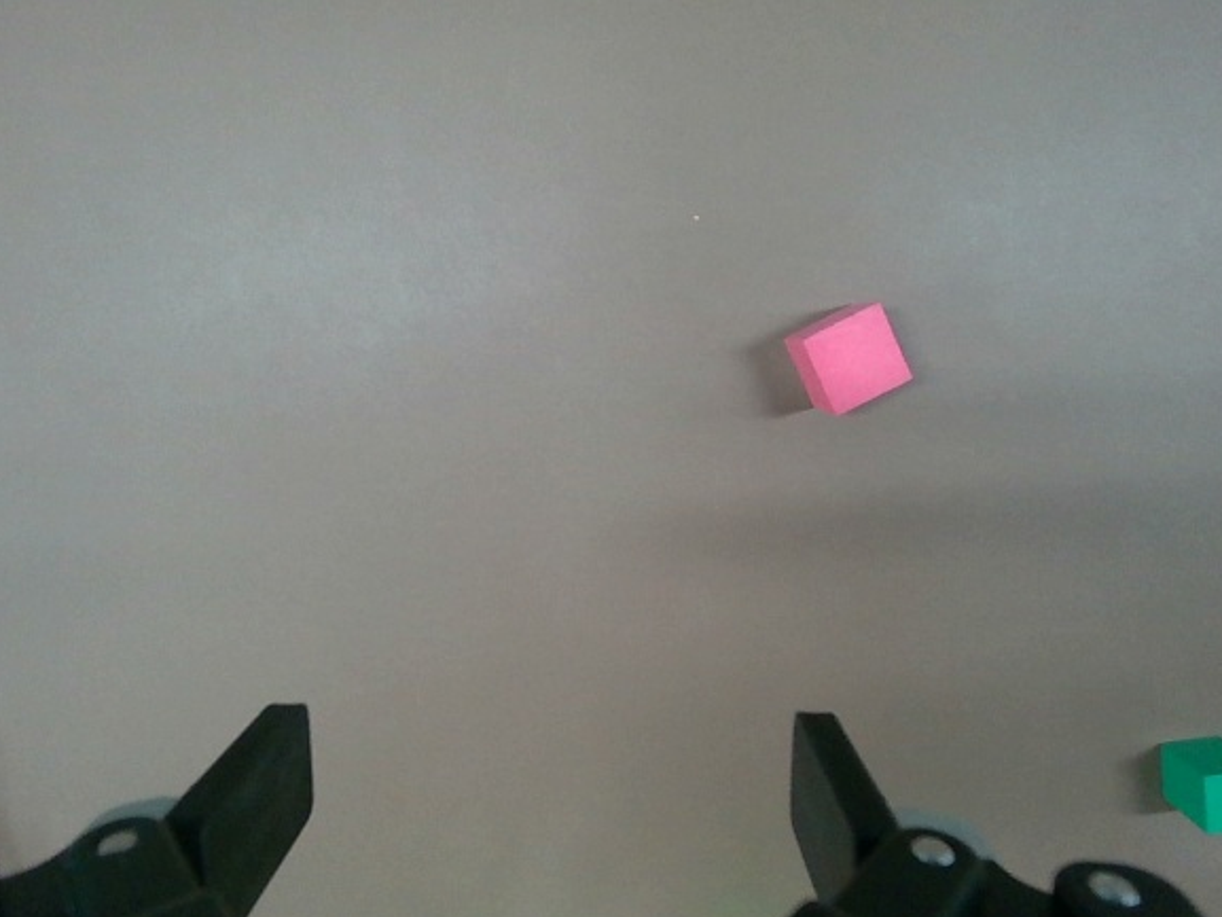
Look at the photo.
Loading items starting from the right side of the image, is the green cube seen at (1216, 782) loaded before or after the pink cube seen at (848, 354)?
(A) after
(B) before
(B)
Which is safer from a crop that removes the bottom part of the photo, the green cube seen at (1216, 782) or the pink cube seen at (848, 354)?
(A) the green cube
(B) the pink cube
(B)
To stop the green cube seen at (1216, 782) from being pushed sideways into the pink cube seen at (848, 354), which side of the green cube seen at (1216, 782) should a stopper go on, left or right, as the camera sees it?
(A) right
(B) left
(B)
